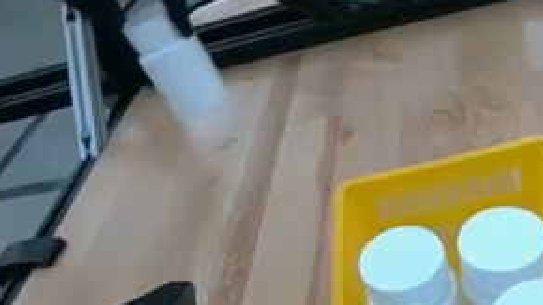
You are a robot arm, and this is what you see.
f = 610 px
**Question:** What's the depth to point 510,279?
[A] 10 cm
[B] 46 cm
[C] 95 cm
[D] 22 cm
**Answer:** D

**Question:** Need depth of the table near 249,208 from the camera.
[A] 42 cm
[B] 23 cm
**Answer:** A

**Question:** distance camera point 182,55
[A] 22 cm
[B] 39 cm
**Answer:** B

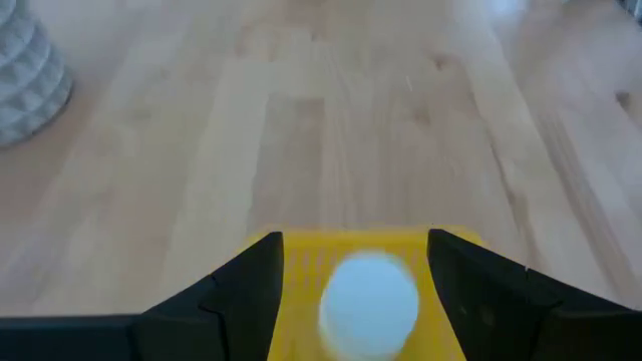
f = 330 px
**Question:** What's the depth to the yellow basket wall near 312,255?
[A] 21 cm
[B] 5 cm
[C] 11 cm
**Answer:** A

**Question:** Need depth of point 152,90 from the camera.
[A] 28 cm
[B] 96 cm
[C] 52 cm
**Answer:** A

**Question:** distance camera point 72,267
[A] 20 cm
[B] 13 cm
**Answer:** A

